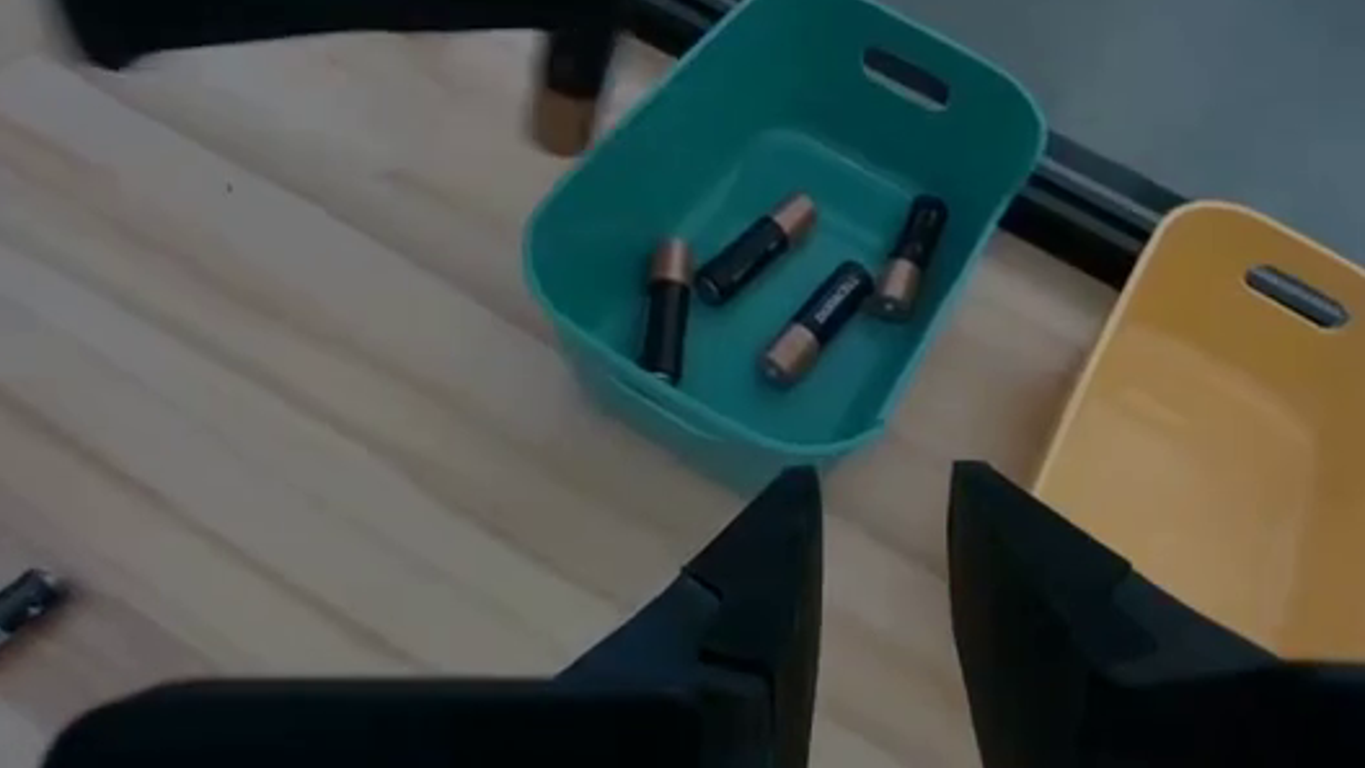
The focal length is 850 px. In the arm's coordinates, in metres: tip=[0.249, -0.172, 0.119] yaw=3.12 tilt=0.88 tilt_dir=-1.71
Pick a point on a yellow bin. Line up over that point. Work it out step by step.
Yellow bin: pixel (1260, 399)
Spot straight below the gripper: (757, 662)
Gap right in the picture ~ 0.173 m
Gap up in the picture ~ 0.092 m
Picture right, in the arm's axes = (cos(yaw), sin(yaw)) = (cos(3.12), sin(3.12)) = (-1.000, 0.022)
Picture up, in the arm's axes = (-sin(yaw), cos(yaw)) = (-0.022, -1.000)
Move = gap right * picture right + gap up * picture up = 0.173 * (-1.000, 0.022) + 0.092 * (-0.022, -1.000) = (-0.175, -0.088) m
New position = tip + move = (0.249, -0.172) + (-0.175, -0.088) = (0.074, -0.260) m
Length of the move = sqrt((-0.175)**2 + (-0.088)**2) = 0.196 m
Lined up to begin with (within 0.02 m)? 0.196 >= 0.02, so no
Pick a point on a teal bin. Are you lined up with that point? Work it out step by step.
Teal bin: pixel (828, 171)
Spot straight below the gripper: (757, 662)
Gap right in the picture ~ 0.021 m
Gap up in the picture ~ 0.171 m
Picture right, in the arm's axes = (cos(yaw), sin(yaw)) = (cos(3.12), sin(3.12)) = (-1.000, 0.022)
Picture up, in the arm's axes = (-sin(yaw), cos(yaw)) = (-0.022, -1.000)
Move = gap right * picture right + gap up * picture up = 0.021 * (-1.000, 0.022) + 0.171 * (-0.022, -1.000) = (-0.025, -0.171) m
New position = tip + move = (0.249, -0.172) + (-0.025, -0.171) = (0.224, -0.343) m
Length of the move = sqrt((-0.025)**2 + (-0.171)**2) = 0.173 m
Lined up (within 0.02 m)? 0.173 >= 0.02, so no
